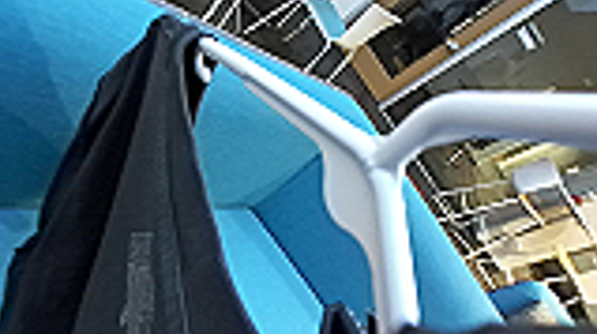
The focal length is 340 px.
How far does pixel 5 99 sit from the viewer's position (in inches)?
14.12

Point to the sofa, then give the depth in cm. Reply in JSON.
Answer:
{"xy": [39, 88], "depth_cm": 36.7}

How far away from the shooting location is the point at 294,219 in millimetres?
812

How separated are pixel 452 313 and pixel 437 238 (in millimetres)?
166

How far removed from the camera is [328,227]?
0.789 m

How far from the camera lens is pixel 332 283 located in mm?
810

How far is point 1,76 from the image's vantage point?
34.0cm

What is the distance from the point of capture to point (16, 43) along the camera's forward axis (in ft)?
1.070

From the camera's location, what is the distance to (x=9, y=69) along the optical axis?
339mm

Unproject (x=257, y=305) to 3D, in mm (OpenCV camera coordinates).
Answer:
(-87, 294, 700)

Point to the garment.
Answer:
(122,227)

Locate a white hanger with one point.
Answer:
(377,170)

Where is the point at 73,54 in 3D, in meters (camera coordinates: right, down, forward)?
(-0.242, -0.121, 0.360)

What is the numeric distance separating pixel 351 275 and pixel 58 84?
67.0 cm

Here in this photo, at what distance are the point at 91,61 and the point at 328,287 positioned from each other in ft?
2.219

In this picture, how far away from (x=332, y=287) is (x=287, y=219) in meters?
0.198

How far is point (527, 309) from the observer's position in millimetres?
1387
